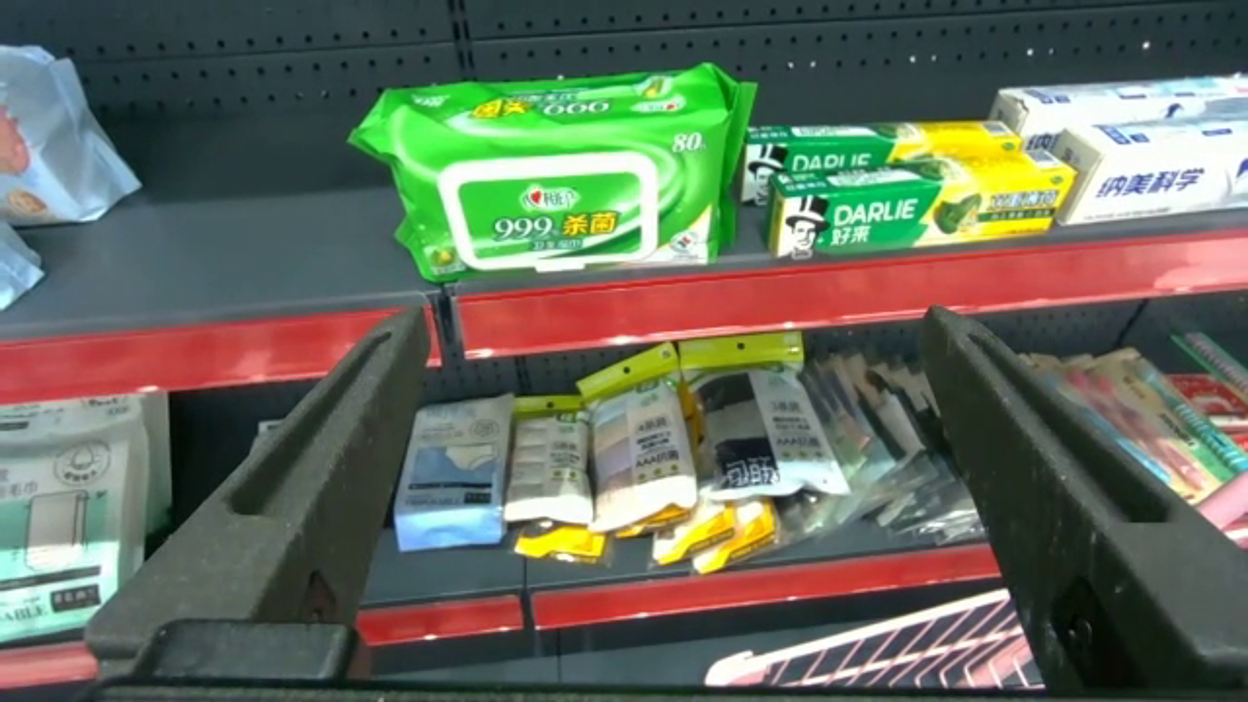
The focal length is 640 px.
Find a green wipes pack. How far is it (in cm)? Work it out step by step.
Pixel: (566, 174)
Edge pixels: (549, 80), (563, 267)
Apparent size = sqrt((563 - 549)**2 + (267 - 80)**2) = 188 px
Actual size ~ 10.9 cm
Distance from the camera = focal length * actual size / apparent size = 640 * 10.9 / 188 = 37.1 cm
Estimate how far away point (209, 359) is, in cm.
40.5
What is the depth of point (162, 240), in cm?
45.9
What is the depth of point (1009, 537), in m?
0.097
